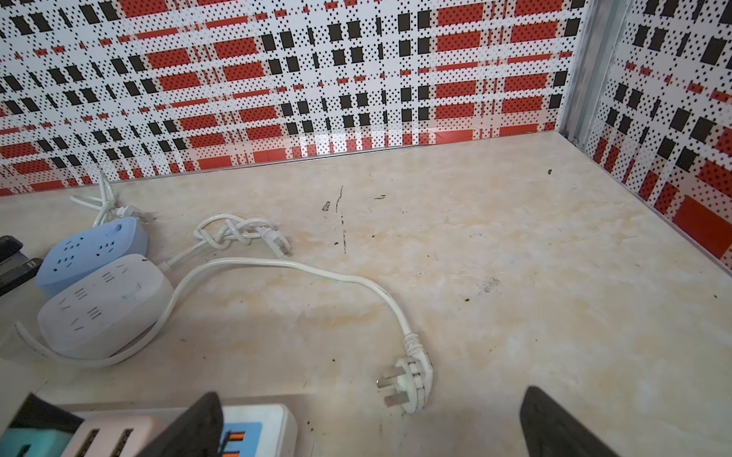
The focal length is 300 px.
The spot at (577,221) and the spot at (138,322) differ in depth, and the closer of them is the spot at (138,322).
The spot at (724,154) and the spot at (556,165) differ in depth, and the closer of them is the spot at (724,154).
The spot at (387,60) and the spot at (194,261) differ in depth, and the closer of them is the spot at (194,261).
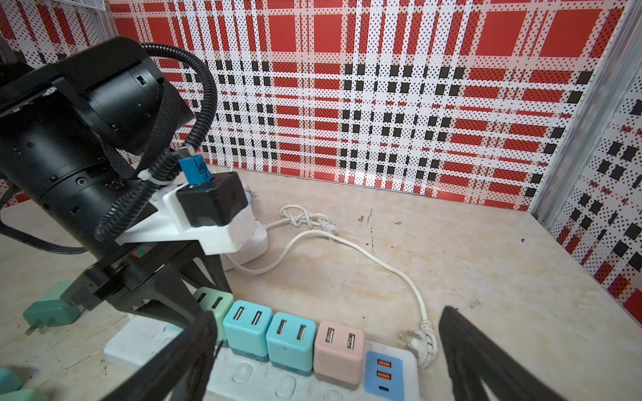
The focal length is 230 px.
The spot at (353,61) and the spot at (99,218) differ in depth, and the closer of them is the spot at (99,218).
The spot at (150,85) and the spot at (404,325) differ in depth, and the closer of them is the spot at (150,85).
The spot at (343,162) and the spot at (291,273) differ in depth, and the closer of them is the spot at (291,273).
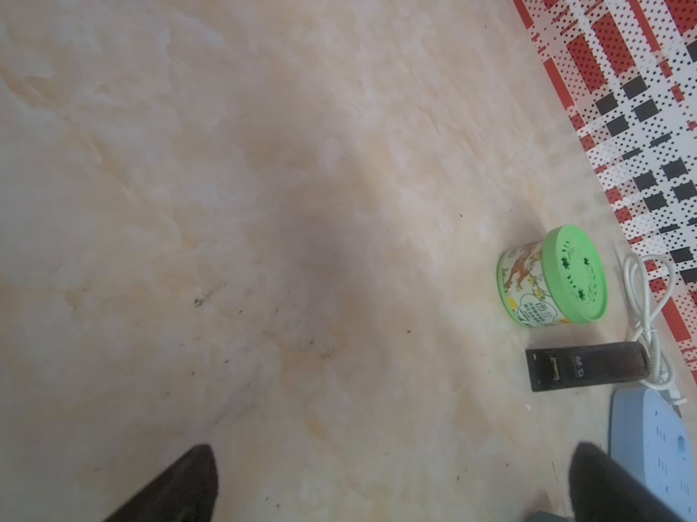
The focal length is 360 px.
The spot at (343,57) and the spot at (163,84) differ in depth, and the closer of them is the spot at (163,84).
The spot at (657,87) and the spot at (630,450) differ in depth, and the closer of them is the spot at (630,450).
